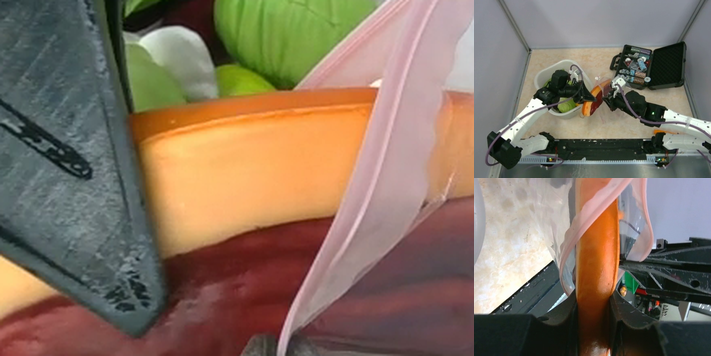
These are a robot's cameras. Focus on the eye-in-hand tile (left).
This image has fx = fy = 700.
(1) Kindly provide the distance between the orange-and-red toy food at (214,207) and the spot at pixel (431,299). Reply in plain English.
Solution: Around 56 millimeters.
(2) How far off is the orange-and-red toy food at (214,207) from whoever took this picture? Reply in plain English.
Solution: Estimated at 158 millimeters.
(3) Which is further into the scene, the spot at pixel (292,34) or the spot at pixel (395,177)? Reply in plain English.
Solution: The spot at pixel (292,34) is farther.
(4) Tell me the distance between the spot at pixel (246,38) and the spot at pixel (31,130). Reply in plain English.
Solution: The distance is about 286 millimeters.
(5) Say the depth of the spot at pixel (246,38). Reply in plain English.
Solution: That's 418 millimeters.
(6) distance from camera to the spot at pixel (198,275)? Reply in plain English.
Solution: 160 millimeters or so.
